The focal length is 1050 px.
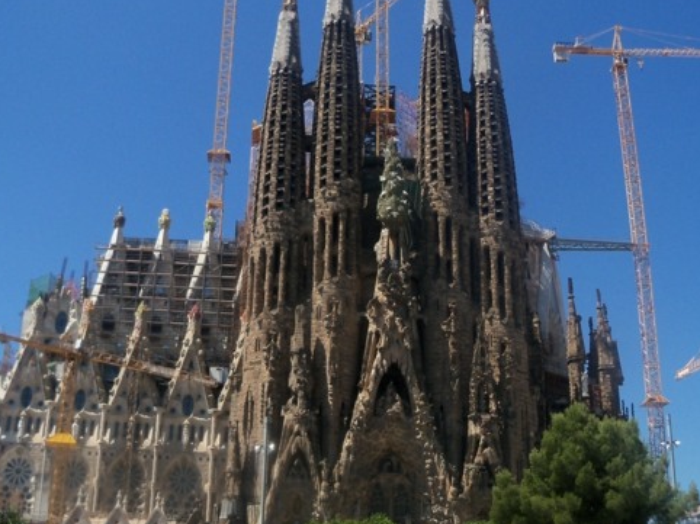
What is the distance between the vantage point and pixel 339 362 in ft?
220

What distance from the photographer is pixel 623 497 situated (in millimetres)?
43951

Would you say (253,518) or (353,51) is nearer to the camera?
(253,518)

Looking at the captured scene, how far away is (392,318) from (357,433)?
766cm

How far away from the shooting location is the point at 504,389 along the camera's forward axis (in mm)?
67278

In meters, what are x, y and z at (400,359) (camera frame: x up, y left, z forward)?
(-6.15, -3.17, 66.31)

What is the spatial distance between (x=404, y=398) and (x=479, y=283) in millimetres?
10339

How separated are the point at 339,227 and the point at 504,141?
47.3 feet

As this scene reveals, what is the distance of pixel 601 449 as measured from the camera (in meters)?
46.1

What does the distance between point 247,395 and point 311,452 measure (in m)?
6.59

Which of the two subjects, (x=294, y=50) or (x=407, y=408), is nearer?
(x=407, y=408)

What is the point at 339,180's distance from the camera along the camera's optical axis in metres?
72.0

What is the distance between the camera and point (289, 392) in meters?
66.9

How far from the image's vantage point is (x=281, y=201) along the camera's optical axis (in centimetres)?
7261

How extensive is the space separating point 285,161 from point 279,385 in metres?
16.4

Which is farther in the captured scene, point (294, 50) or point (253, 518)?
point (294, 50)

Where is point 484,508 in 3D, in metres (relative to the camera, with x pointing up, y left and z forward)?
(-14.60, -7.95, 62.27)

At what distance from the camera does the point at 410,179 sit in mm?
75047

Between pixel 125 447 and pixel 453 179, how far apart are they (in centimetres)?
2943

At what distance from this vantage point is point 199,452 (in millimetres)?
72660

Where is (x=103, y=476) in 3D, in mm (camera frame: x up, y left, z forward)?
(-14664, 16799, 71330)
